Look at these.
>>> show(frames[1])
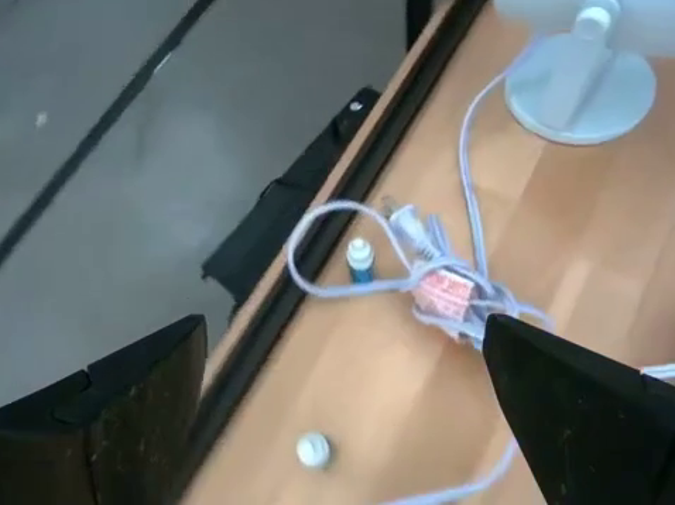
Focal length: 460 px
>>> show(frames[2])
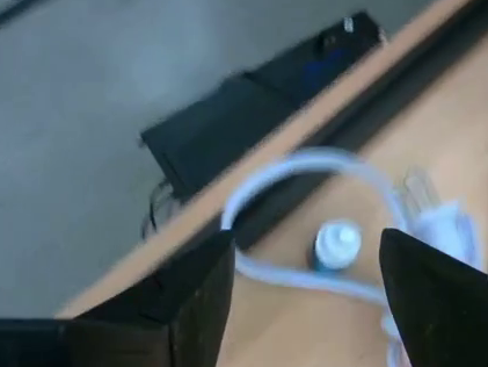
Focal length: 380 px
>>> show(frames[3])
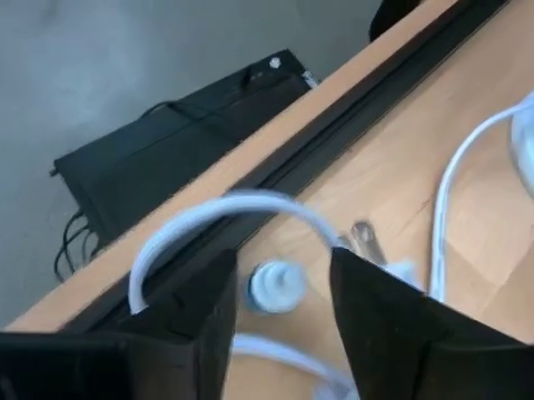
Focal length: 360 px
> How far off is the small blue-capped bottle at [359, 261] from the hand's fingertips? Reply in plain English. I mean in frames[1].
Straight-line range from the fingertips to the small blue-capped bottle at [359, 261]: 0.195 m.
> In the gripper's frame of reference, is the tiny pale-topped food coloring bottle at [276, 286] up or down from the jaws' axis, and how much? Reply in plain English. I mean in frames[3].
The vertical component of the tiny pale-topped food coloring bottle at [276, 286]'s offset from the gripper axis, in the wrist image, is 0.029 m down.
